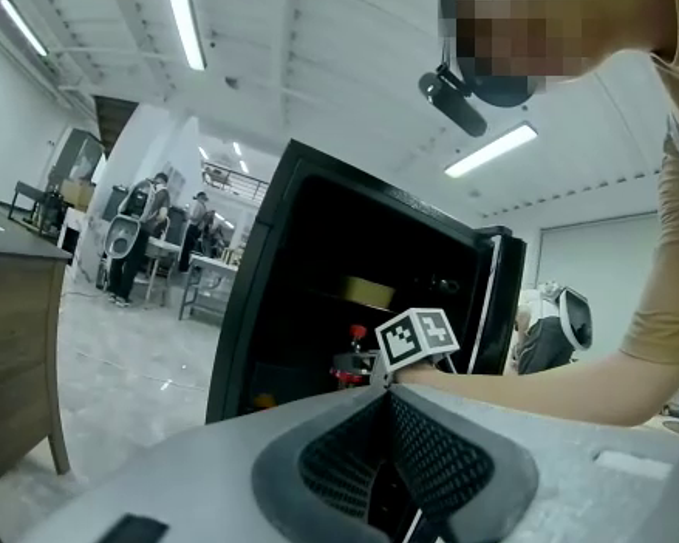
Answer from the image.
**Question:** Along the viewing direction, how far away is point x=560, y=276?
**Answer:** 237 centimeters.

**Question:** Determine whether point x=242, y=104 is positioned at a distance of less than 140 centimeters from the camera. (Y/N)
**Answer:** N.

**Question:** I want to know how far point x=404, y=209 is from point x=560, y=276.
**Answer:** 363 centimeters.

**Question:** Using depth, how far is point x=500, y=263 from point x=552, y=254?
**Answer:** 358 centimeters.

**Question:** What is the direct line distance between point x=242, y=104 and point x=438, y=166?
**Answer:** 288 centimeters.

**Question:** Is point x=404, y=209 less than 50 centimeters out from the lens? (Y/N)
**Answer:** Y.

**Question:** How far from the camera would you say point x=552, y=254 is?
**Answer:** 252 centimeters.

